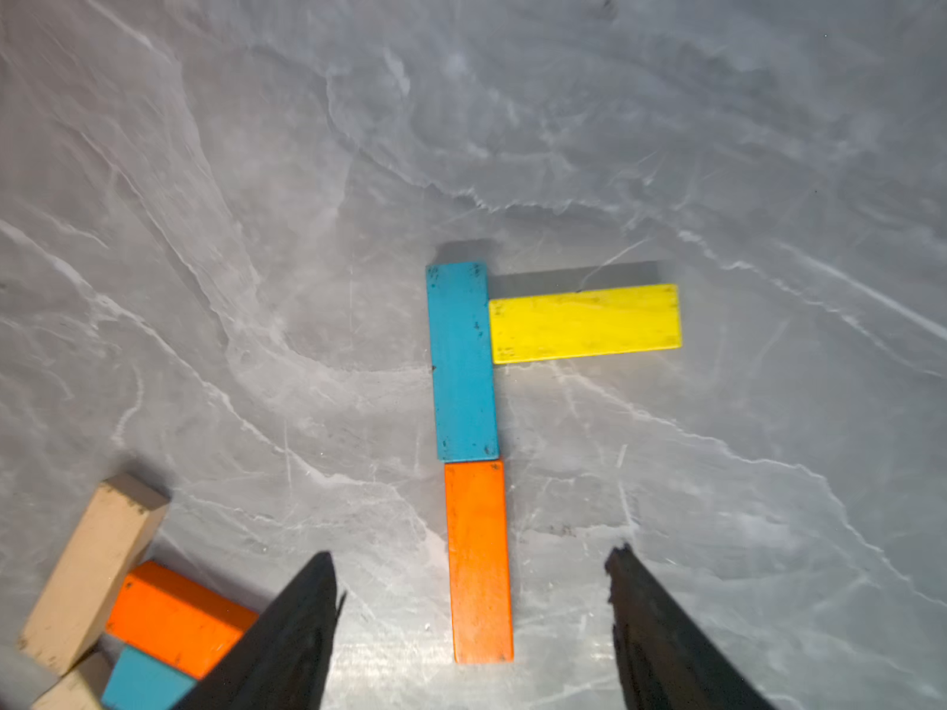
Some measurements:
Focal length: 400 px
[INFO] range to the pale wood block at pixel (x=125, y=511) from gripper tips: 20.5 centimetres
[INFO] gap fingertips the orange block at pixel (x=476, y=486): 9.9 centimetres
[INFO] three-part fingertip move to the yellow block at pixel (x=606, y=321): right: 6.2 centimetres, up: 1.3 centimetres, forward: 11.5 centimetres
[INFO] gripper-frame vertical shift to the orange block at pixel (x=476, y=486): down: 5.5 centimetres
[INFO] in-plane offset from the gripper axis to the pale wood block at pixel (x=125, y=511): left: 17.6 centimetres, down: 7.0 centimetres
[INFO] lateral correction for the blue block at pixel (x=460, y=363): left: 0.8 centimetres
